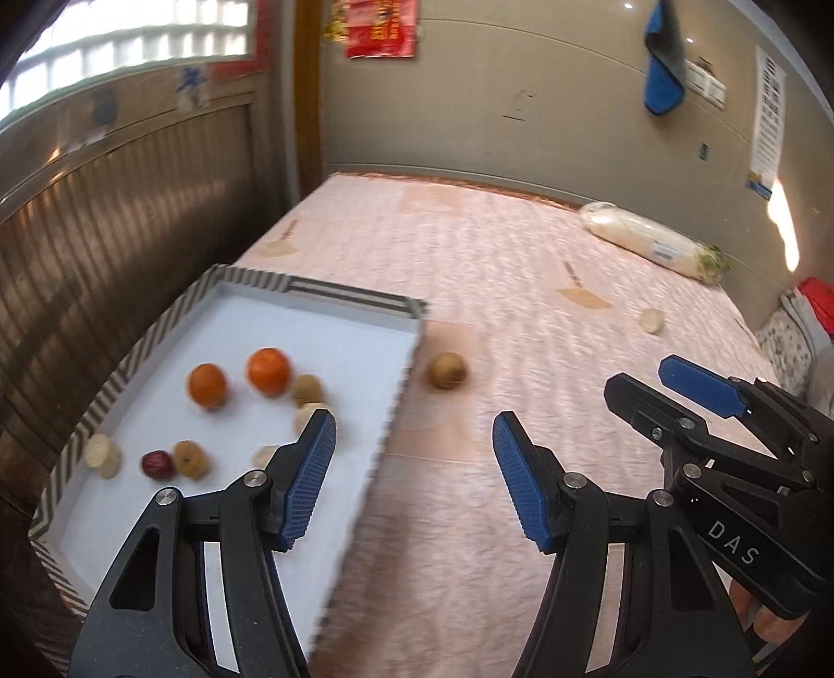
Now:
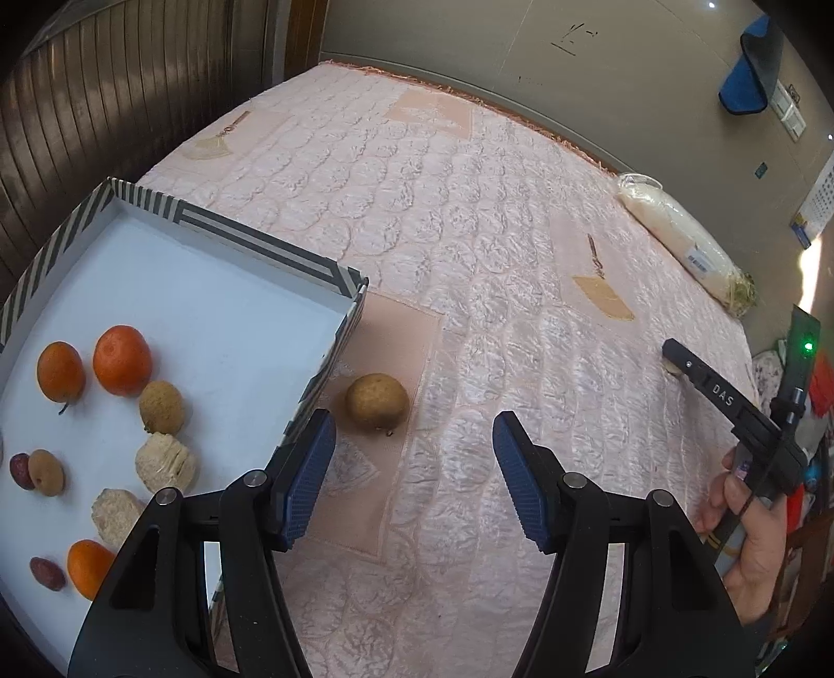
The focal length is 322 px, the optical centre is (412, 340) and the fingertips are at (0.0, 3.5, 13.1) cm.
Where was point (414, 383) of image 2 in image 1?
[467, 360]
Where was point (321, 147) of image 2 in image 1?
[363, 241]
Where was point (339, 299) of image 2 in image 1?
[410, 322]
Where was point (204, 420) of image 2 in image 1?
[339, 400]
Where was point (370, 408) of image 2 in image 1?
[445, 370]
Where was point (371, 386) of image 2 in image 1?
[442, 359]
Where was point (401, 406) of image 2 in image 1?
[462, 365]
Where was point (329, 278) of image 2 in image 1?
[404, 308]
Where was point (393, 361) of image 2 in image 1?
[451, 348]
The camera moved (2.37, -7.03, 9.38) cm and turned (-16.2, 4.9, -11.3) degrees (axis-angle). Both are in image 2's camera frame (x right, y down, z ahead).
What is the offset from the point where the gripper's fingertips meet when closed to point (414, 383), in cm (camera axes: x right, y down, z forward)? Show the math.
Same point in image 1: (467, 360)
Lens distortion: small
With the camera's turn undone = (467, 360) rotated by (16.2, -4.9, 11.3) degrees = (444, 276)
Disparity in y = 276 - 383 = -107 px
Pixels from centre = 276 - 340 = -64 px
Depth = (focal length · move down - pixels from centre · move ahead) / disparity = (322 · (-7.03) - (-64) · 9.38) / (-107) = (-2263.66 - (-600.32)) / (-107) = -1663.34 / (-107) = 15.5 cm
Right of the camera = (x - centre x) · depth / focal length = (414 - 412) · 15.5 / 322 = 0.1 cm
Down from the camera = (y - centre y) · depth / focal length = (383 - 340) · 15.5 / 322 = 2.1 cm
Offset = (right, down, depth) - fingertips = (0.1, 2.1, 15.5) - (0.0, 3.5, 13.1) = (0.1, -1.4, 2.4) cm
Between the fingers? no
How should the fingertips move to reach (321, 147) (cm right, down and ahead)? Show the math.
Same point in image 1: (363, 241)
Lens distortion: too large to triangulate
Estimated depth ≈ 24.0 cm
Right of the camera ≈ -8.1 cm
Down from the camera ≈ -17.1 cm
Offset = (right, down, depth) - fingertips = (-8.1, -17.1, 24.0) - (0.0, 3.5, 13.1) = (-8.1, -20.6, 10.9) cm
Between the fingers? no
